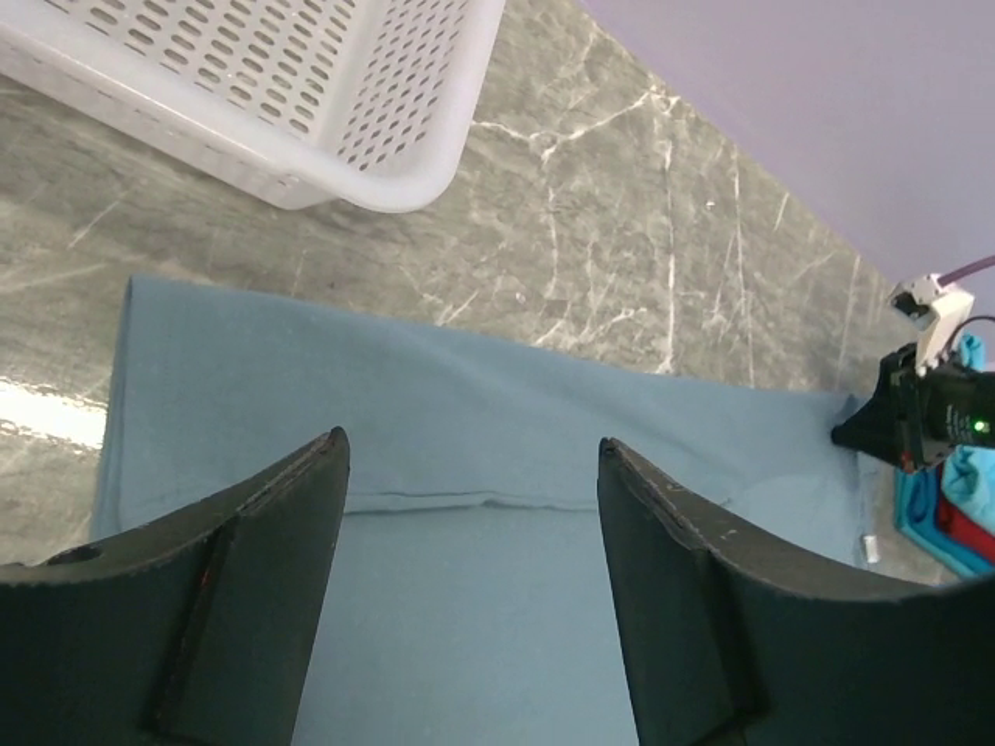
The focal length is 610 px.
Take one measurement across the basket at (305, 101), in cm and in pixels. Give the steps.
Actual size ≈ 17.2 cm
Edge pixels: (70, 106), (474, 106)
Size in the image = 474 − 70 = 404 px
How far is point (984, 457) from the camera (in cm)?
63.8
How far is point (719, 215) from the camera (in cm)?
55.6
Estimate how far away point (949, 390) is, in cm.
48.1
